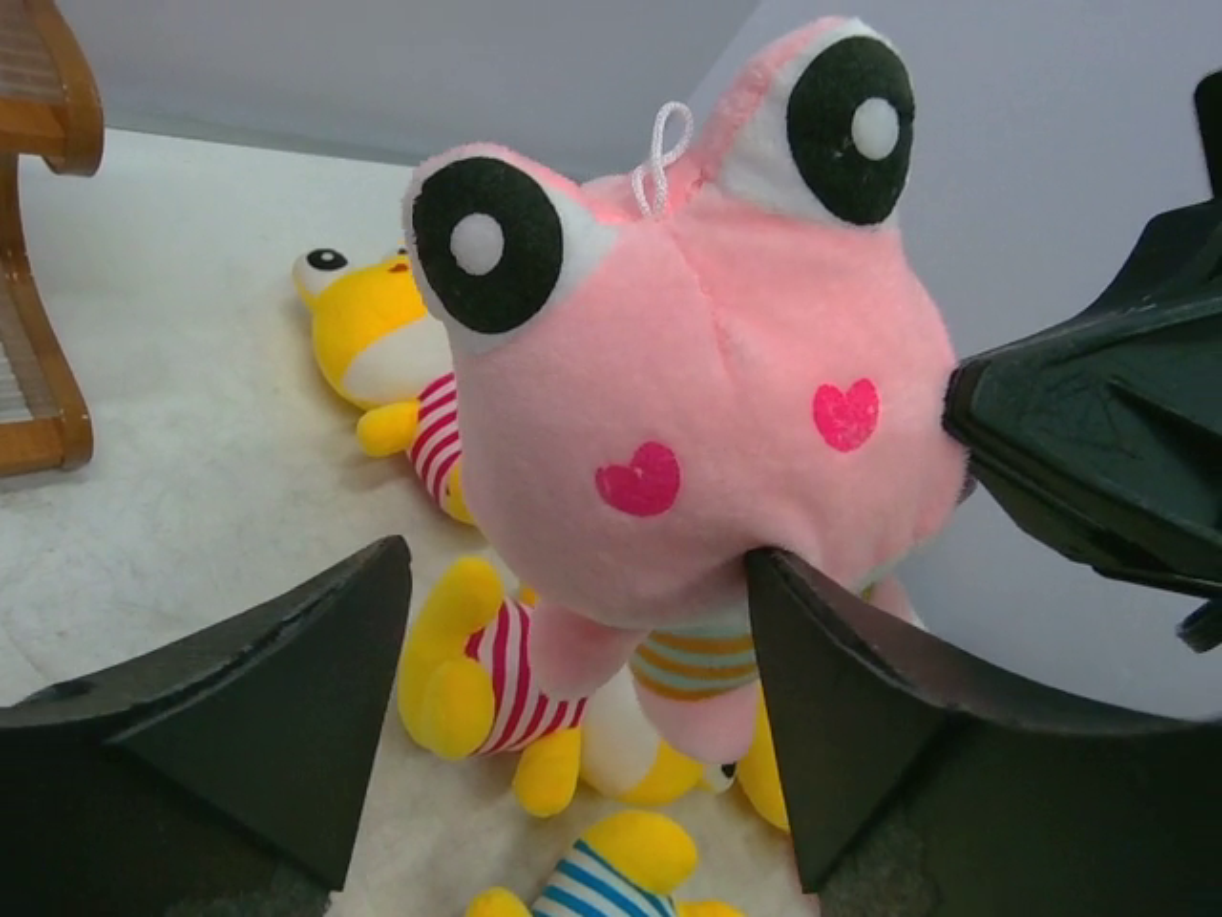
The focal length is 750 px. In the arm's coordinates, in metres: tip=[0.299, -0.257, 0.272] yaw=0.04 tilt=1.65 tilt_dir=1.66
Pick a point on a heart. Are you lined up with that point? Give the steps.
Heart: pixel (638, 488)
Going straight down, the gripper lands at: (581, 553)
Error right in the image ≈ -0.005 m, ignoring height (the point only appears right of the landing spot because of the viewpoint)
Error up in the image ≈ -0.005 m, ignoring height (the point only appears above the landing spot because of the viewpoint)
Image right, in the arm's axes = (cos(yaw), sin(yaw)) = (cos(0.04), sin(0.04)) = (0.999, 0.040)
Image up, in the arm's axes = (-sin(yaw), cos(yaw)) = (-0.040, 0.999)
Move = error right · image right + error up · image up = -0.005 · (0.999, 0.040) + (-0.005) · (-0.040, 0.999) = (-0.005, -0.005) m
Goal = tip + move = (0.299, -0.257) + (-0.005, -0.005) = (0.294, -0.262) m
Distance to move = √((-0.005)² + (-0.005)²) = 0.007 m
Lined up (within 0.02 m)? 0.007 < 0.02, so yes
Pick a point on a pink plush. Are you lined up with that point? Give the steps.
Pink plush: pixel (701, 381)
Going straight down, the gripper lands at: (581, 553)
Error right in the image ≈ -0.006 m, ignoring height (the point only appears right of the landing spot because of the viewpoint)
Error up in the image ≈ 0.004 m
Image right, in the arm's axes = (cos(yaw), sin(yaw)) = (cos(0.04), sin(0.04)) = (0.999, 0.040)
Image up, in the arm's axes = (-sin(yaw), cos(yaw)) = (-0.040, 0.999)
Move = error right · image right + error up · image up = -0.006 · (0.999, 0.040) + 0.004 · (-0.040, 0.999) = (-0.006, 0.004) m
Goal = tip + move = (0.299, -0.257) + (-0.006, 0.004) = (0.293, -0.253) m
Distance to move = √((-0.006)² + 0.004²) = 0.007 m
Lined up (within 0.02 m)? 0.007 < 0.02, so yes
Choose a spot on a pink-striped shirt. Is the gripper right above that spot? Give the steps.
Pink-striped shirt: pixel (527, 715)
Going straight down, the gripper lands at: (581, 553)
Error right in the image ≈ 0.090 m, ignoring height (the point only appears left of the landing spot because of the viewpoint)
Error up in the image ≈ 0.067 m, ignoring height (the point only appears below the landing spot because of the viewpoint)
Image right, in the arm's axes = (cos(yaw), sin(yaw)) = (cos(0.04), sin(0.04)) = (0.999, 0.040)
Image up, in the arm's axes = (-sin(yaw), cos(yaw)) = (-0.040, 0.999)
Move = error right · image right + error up · image up = 0.090 · (0.999, 0.040) + 0.067 · (-0.040, 0.999) = (0.087, 0.071) m
Goal = tip + move = (0.299, -0.257) + (0.087, 0.071) = (0.386, -0.186) m
Distance to move = √(0.087² + 0.071²) = 0.112 m
Lined up (within 0.02 m)? 0.112 ≥ 0.02, so no
